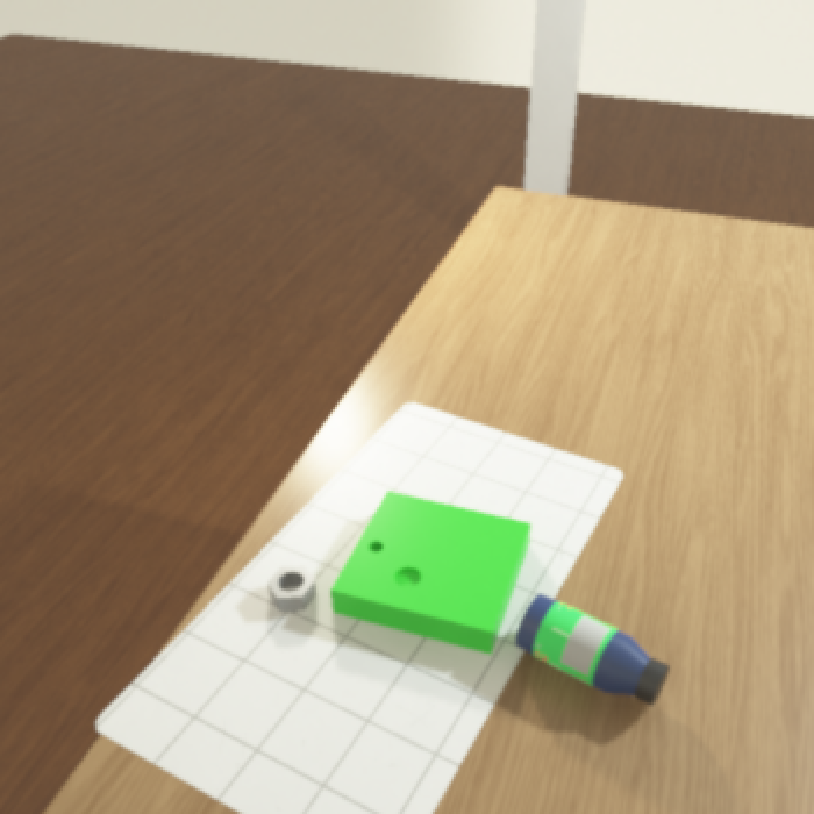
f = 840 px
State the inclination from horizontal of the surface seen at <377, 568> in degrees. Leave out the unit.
0
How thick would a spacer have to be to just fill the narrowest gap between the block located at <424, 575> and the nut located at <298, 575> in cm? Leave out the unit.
1.9
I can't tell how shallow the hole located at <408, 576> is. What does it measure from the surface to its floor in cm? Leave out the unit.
0.6
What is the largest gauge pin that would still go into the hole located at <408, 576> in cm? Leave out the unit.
2.1
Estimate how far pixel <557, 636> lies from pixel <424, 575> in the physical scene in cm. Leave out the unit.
11.7
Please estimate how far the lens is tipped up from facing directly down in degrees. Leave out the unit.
54
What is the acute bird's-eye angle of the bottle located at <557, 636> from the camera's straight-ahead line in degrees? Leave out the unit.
53
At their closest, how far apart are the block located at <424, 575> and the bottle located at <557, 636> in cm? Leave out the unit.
1.6
